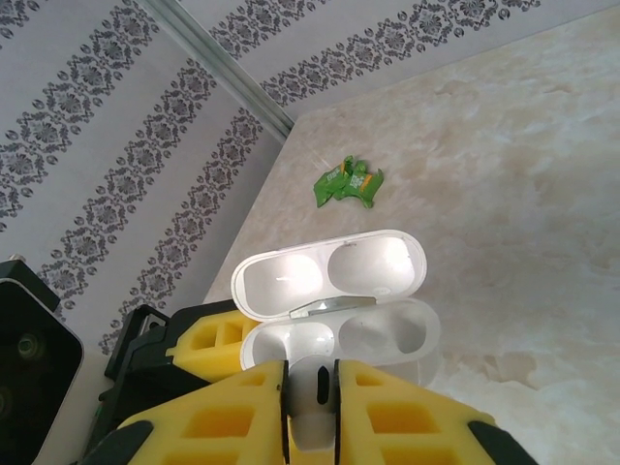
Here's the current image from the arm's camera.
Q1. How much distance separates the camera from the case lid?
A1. 11.8 centimetres

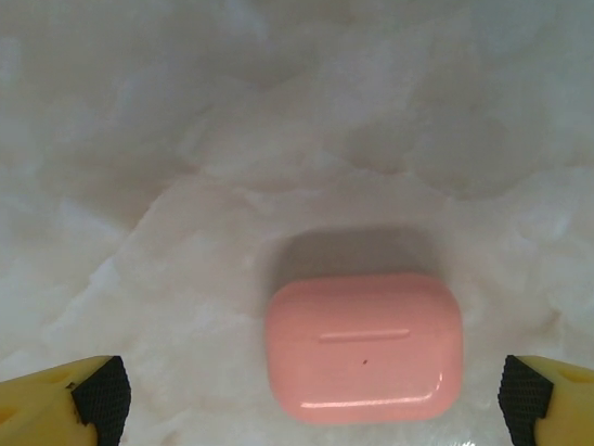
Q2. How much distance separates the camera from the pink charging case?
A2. 12.1 centimetres

